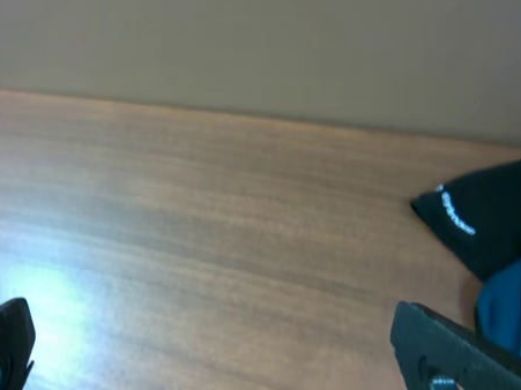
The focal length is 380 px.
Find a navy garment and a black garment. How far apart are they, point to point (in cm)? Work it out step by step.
Navy garment: pixel (499, 305), depth: about 32.3 cm
Black garment: pixel (479, 210), depth: about 39.0 cm
Offset across the image: about 8.3 cm
Depth offset = 39.0 - 32.3 = 6.7 cm
Straight-line distance = sqrt(offset across the image^2 + depth offset^2) = sqrt(8.3^2 + 6.7^2) = 10.7 cm
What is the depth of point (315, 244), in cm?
40.6
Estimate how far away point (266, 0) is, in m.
0.394
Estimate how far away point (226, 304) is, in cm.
37.8
